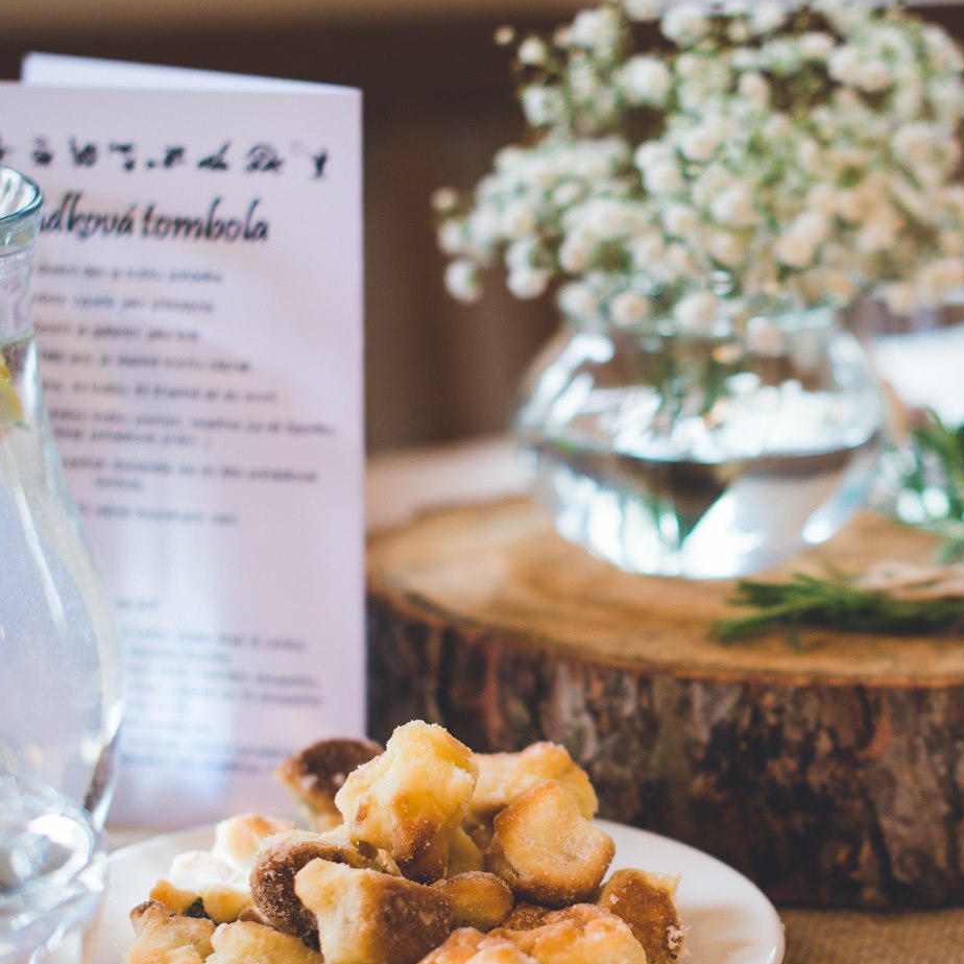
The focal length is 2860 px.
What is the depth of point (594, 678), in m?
0.850
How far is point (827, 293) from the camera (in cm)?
88.8
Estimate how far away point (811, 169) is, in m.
0.879
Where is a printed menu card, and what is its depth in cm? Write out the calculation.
Pixel: (192, 389)
Opposite edges: (128, 69), (275, 800)
Apparent size = √((275 - 128)² + (800 - 69)²) = 746 px
Physical size ≈ 22.0 cm
Distance from the camera = focal length × physical size / apparent size = 2860 × 22.0 / 746 = 84.3 cm
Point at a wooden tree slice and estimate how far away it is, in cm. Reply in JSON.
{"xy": [873, 705], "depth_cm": 82.8}
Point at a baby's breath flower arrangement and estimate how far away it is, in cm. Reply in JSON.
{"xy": [730, 163], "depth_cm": 87.8}
